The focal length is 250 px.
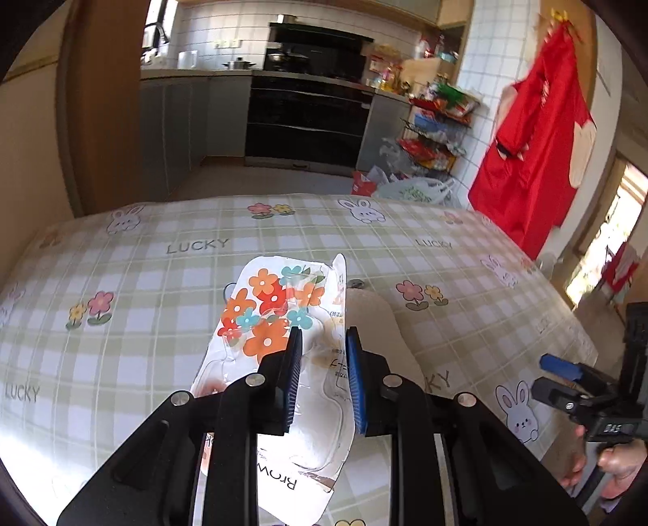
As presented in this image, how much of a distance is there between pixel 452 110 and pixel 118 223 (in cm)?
161.9

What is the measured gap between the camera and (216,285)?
27.6 cm

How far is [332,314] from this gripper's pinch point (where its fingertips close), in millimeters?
14

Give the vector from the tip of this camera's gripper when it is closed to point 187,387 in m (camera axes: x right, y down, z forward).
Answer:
(-0.119, 0.071, 0.049)

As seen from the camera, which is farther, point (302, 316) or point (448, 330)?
point (448, 330)

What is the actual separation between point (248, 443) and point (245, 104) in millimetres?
1978

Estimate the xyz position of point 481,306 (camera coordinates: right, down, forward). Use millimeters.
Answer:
(249, 59, 331)

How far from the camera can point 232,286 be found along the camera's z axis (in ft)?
0.916

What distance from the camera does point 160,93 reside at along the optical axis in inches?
29.22

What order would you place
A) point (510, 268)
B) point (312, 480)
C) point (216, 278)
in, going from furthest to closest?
point (510, 268), point (216, 278), point (312, 480)

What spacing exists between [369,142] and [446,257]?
5.398 feet

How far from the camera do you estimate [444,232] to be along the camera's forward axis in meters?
0.494

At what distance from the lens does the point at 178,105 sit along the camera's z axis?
975 millimetres

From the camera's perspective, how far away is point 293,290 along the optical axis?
155 millimetres

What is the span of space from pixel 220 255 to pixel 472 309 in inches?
14.55

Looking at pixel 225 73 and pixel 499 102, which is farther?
pixel 225 73

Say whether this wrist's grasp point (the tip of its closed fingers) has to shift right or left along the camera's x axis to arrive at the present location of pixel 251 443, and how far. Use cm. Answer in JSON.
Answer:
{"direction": "left", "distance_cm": 1.7}

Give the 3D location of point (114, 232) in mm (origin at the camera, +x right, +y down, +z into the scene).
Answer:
(-349, -62, 308)

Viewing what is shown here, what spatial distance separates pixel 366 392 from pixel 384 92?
199.7 cm

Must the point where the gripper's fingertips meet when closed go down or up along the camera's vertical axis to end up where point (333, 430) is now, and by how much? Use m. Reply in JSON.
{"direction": "down", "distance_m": 0.044}

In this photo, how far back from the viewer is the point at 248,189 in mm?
1516

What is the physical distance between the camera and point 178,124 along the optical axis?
105.2 centimetres

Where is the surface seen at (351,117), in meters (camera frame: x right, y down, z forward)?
(0.220, -1.155, 1.640)

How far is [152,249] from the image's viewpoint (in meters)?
0.298

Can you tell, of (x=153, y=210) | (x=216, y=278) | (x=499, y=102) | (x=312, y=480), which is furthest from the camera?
(x=499, y=102)

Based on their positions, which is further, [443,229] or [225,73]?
[225,73]

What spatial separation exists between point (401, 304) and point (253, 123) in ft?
6.013
